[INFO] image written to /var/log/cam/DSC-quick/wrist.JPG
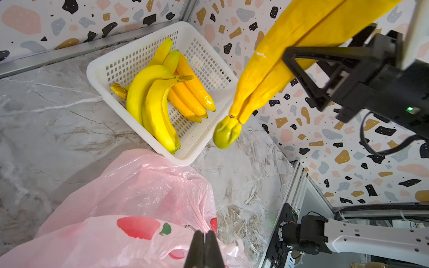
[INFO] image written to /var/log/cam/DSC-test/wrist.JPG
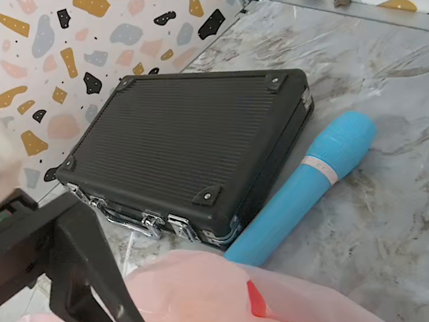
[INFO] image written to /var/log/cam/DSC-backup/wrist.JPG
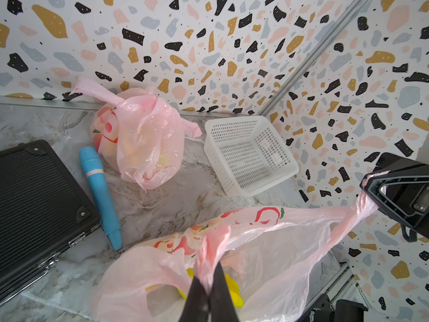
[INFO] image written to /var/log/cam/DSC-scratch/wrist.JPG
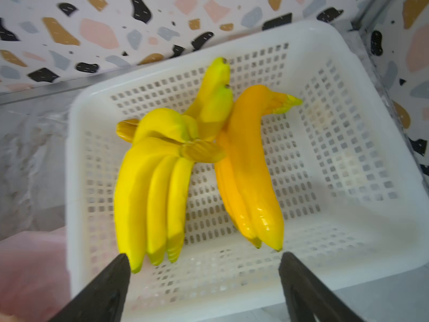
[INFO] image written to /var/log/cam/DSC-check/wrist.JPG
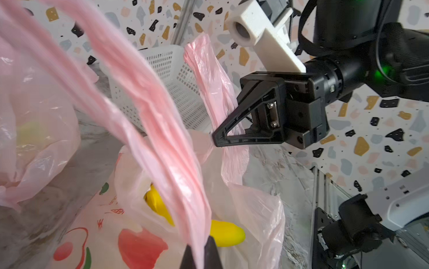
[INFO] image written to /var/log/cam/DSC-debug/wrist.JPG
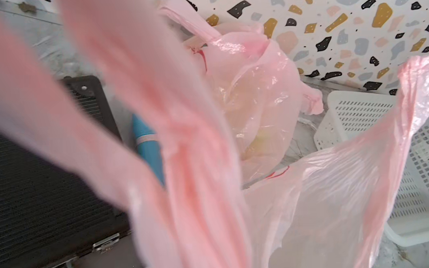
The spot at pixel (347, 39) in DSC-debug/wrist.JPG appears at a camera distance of 612 mm.
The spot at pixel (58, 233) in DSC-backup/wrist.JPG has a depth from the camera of 304 mm.
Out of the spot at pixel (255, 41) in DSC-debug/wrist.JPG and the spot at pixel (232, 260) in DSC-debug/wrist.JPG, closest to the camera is the spot at pixel (232, 260) in DSC-debug/wrist.JPG.
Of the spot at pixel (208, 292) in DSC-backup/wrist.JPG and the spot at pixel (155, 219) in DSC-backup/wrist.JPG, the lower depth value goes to the spot at pixel (208, 292) in DSC-backup/wrist.JPG.
